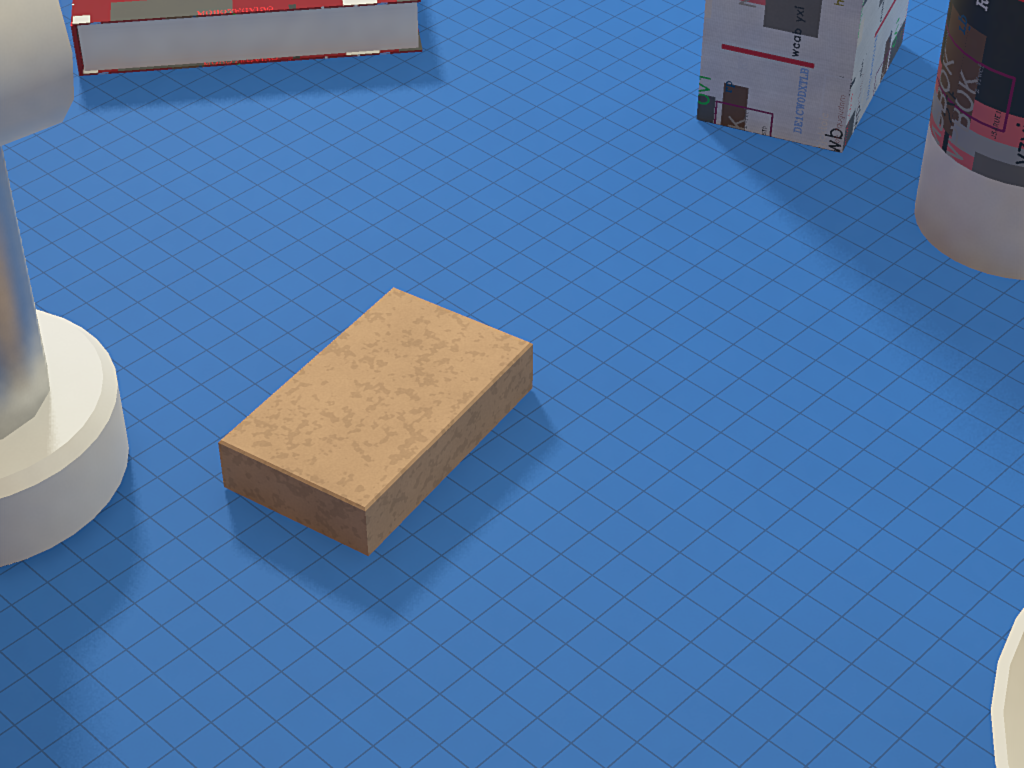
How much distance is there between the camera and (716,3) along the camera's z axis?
735 millimetres

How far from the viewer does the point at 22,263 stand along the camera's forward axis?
55.6 cm

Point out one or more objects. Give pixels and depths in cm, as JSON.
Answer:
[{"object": "box", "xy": [377, 419], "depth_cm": 60.0}]

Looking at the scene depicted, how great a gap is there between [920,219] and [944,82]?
6.0 centimetres

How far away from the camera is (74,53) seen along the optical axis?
2.665 feet

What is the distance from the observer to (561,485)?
60.7 centimetres

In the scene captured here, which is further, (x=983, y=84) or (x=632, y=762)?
(x=983, y=84)

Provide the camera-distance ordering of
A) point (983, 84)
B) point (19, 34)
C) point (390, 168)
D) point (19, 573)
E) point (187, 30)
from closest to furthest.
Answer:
point (19, 34) < point (19, 573) < point (983, 84) < point (390, 168) < point (187, 30)

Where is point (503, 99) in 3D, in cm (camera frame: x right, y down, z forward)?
(-0.4, -11.8, 78.5)

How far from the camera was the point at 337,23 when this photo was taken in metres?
0.801

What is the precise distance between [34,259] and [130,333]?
6.1cm

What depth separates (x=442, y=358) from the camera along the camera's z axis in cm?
62.3

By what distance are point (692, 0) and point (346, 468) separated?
0.357 meters

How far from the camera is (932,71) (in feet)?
2.631

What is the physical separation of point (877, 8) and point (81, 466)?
14.37 inches

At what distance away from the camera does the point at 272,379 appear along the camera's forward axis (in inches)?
25.48

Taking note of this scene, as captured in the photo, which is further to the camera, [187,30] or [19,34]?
[187,30]

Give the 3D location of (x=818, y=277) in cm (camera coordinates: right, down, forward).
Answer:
(11.2, -3.9, 69.2)
